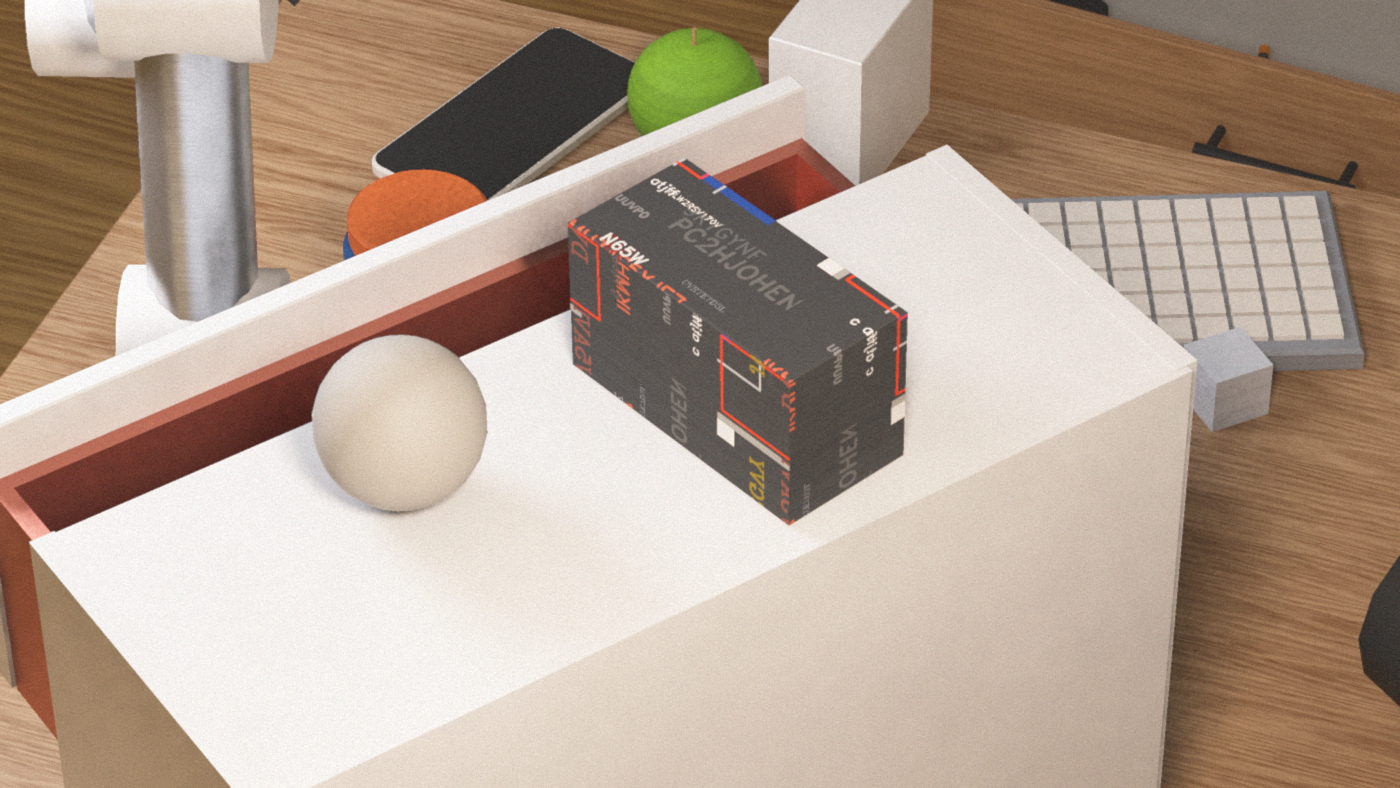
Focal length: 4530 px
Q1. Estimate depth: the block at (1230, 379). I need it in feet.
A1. 7.3

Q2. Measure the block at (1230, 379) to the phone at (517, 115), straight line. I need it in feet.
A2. 1.4

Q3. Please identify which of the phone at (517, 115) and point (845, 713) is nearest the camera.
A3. point (845, 713)

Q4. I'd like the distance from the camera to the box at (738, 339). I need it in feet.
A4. 5.6

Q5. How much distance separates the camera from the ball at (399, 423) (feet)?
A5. 5.5

